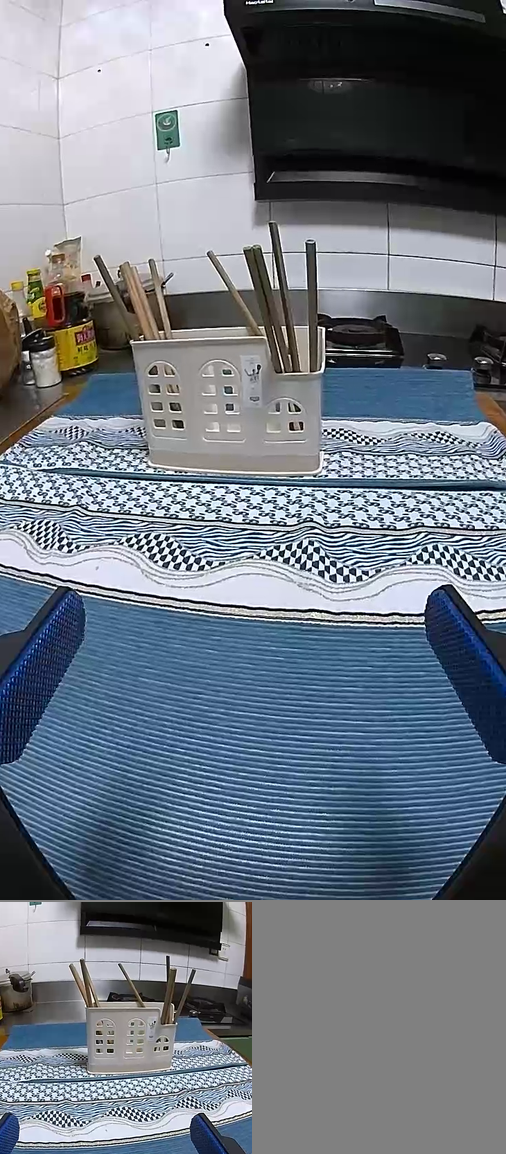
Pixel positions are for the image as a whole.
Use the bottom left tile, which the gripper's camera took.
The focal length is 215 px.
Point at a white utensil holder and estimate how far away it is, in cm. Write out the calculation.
Pixel: (129, 1038)
Endpoints: (87, 1038), (174, 1038)
Size in pixels = 174 - 87 = 87 px
Physical size ≈ 18.8 cm
Distance from the camera = focal length * physical size / size in pixels = 215 * 18.8 / 87 = 46.5 cm
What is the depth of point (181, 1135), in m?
0.307
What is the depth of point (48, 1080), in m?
0.432
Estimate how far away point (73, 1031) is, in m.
0.674
